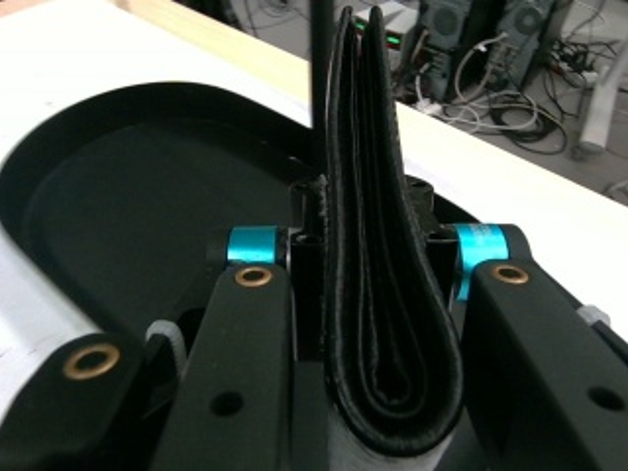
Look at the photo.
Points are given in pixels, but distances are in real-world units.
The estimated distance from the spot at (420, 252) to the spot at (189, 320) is 45 mm.
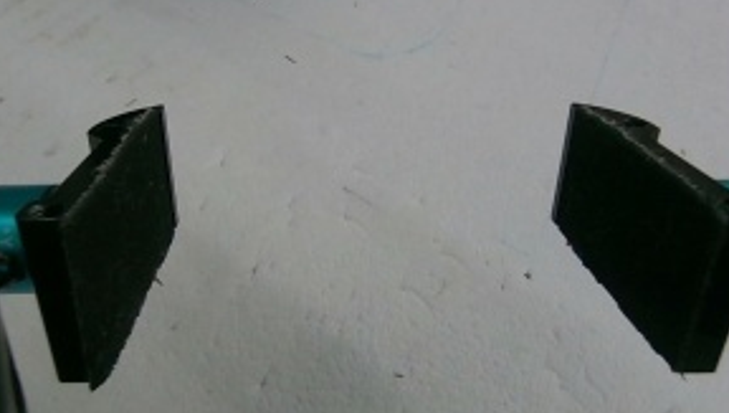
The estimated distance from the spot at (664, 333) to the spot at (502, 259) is 92 mm.
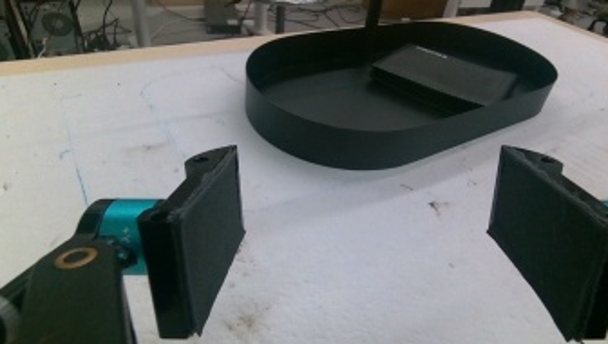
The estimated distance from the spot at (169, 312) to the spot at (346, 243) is 134 mm.
